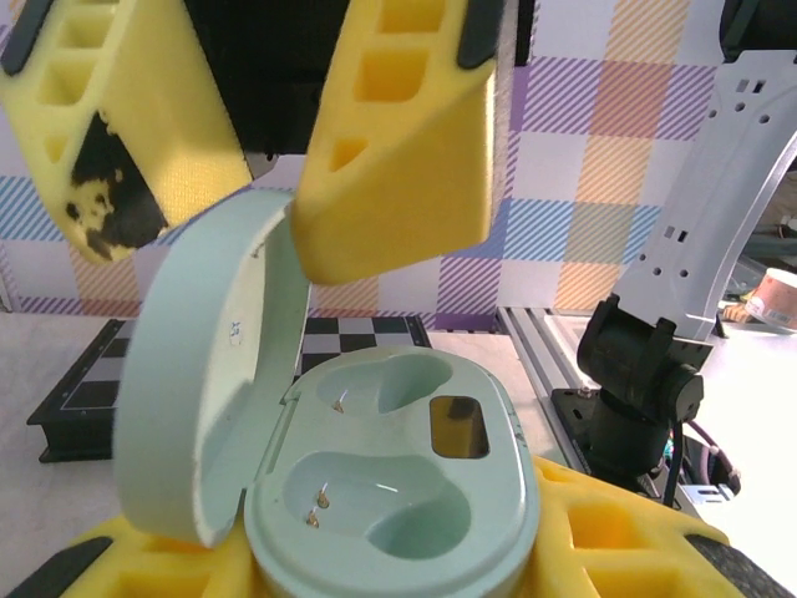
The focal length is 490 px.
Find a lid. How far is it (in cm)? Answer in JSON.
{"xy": [178, 480], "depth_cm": 5.3}
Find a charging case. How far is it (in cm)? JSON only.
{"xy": [375, 474], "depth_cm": 6.8}
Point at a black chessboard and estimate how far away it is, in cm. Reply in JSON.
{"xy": [76, 414], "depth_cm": 40.3}
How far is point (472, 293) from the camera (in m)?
0.72
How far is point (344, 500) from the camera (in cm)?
6.5
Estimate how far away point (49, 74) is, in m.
0.09
